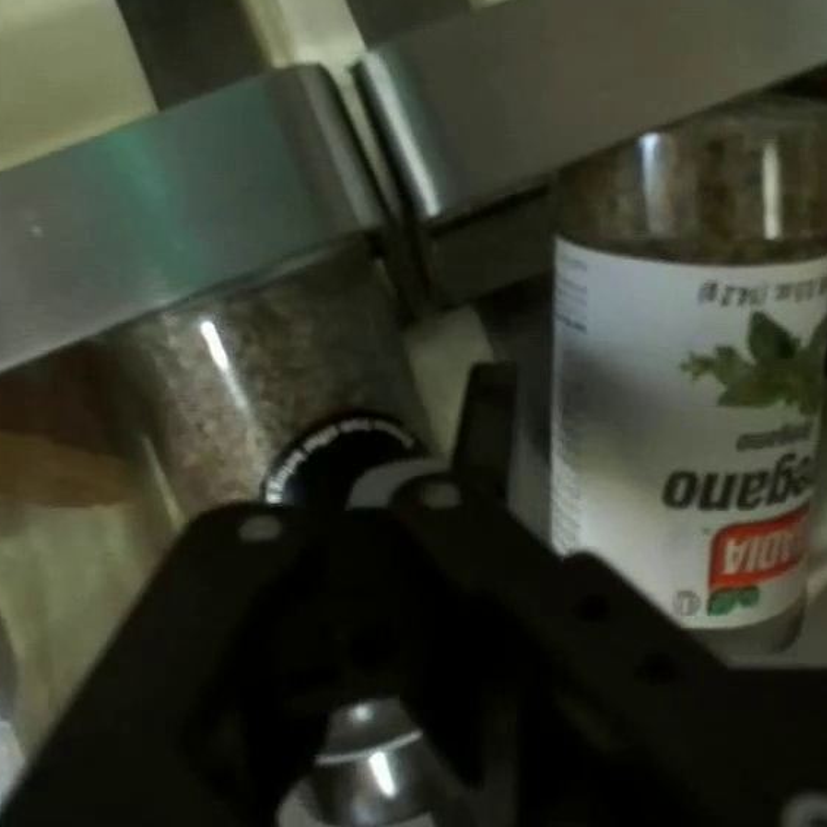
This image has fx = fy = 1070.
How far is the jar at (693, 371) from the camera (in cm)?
16.3
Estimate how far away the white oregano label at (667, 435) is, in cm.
16.7
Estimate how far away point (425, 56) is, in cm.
14.4
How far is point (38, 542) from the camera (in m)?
0.16
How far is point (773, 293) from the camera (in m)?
0.15
